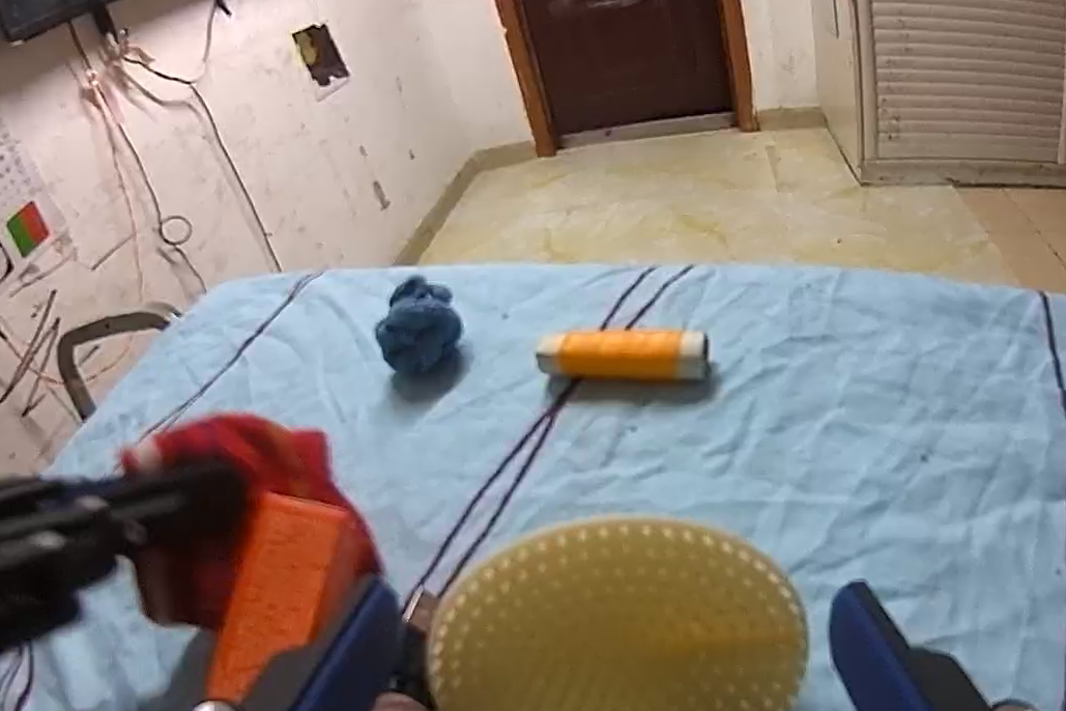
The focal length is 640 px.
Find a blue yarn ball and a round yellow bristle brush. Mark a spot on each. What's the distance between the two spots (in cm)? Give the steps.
Blue yarn ball: at (421, 330), depth ≈ 23.3 cm
Round yellow bristle brush: at (615, 653), depth ≈ 11.5 cm
Offset in the image plane ≈ 10.9 cm
Depth offset = 23.3 - 11.5 = 11.8 cm
Straight-line distance = √(offset in the image plane² + depth offset²) = √(10.9² + 11.8²) = 16.1 cm
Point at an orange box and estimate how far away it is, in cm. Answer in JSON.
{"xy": [305, 555], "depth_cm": 14.2}
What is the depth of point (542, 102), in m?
2.33
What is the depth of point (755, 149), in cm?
215.7
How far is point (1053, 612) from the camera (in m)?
0.13
